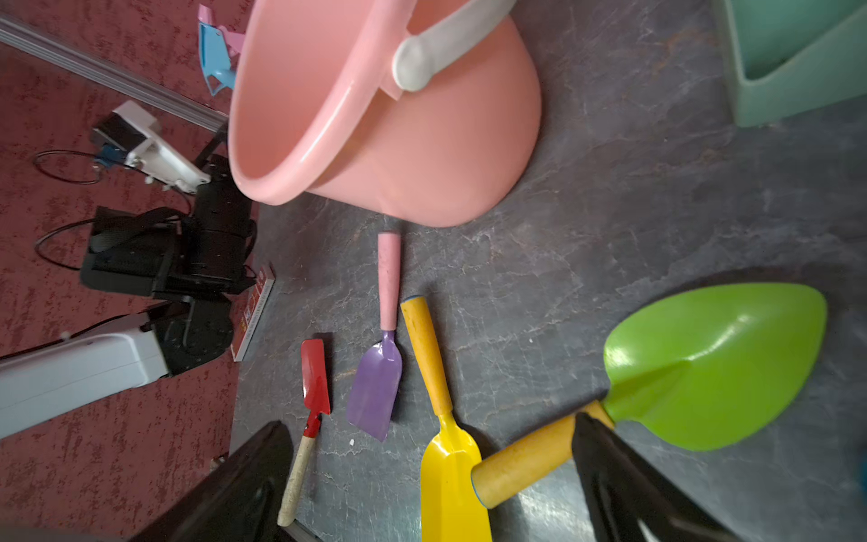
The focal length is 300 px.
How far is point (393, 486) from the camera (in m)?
0.311
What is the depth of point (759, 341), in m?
0.155
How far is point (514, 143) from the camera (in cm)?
23.0
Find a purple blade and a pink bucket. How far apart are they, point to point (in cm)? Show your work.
Purple blade: at (377, 375), depth ≈ 34.4 cm
Pink bucket: at (422, 156), depth ≈ 18.7 cm
Gap in the image plane ≈ 18.6 cm
Depth gap = 34.4 − 18.7 = 15.7 cm
Total distance = √(gap in the image plane² + depth gap²) = √(18.6² + 15.7²) = 24.3 cm
